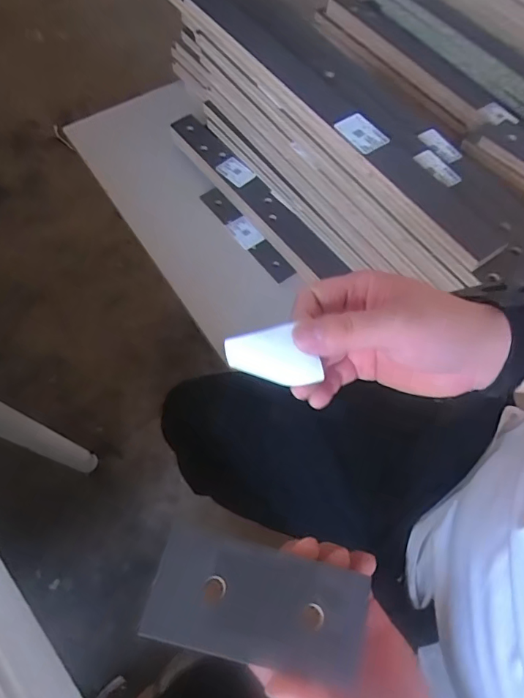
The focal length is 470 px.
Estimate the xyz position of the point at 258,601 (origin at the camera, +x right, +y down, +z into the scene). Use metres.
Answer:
(-0.002, 0.140, 0.260)

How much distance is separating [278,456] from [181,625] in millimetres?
285

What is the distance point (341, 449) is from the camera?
0.502m

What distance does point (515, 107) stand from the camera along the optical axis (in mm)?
895

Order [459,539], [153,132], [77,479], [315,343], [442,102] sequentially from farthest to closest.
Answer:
[77,479]
[442,102]
[153,132]
[459,539]
[315,343]

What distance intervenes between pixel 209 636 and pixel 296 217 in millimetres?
636

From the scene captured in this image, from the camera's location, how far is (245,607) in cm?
25.7

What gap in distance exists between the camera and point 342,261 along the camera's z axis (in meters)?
0.707

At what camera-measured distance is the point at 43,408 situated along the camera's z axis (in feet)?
4.352

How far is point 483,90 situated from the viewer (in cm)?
94.1

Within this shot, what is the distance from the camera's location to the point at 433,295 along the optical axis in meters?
0.295

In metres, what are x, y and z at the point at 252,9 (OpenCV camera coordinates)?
(-0.015, -0.527, 0.725)

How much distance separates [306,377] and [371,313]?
0.185ft

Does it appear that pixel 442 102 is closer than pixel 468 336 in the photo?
No

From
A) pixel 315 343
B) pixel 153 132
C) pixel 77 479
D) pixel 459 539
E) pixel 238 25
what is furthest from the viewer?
pixel 77 479

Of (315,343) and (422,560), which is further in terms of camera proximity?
(422,560)

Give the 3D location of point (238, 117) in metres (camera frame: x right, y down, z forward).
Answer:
(-0.039, -0.388, 0.783)

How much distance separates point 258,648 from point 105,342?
1274mm

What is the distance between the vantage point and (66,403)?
4.457ft

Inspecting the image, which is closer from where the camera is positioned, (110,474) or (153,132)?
(153,132)

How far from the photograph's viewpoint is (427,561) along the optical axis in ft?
1.318

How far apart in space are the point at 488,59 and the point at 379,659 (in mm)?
1085

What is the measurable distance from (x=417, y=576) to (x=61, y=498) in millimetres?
914
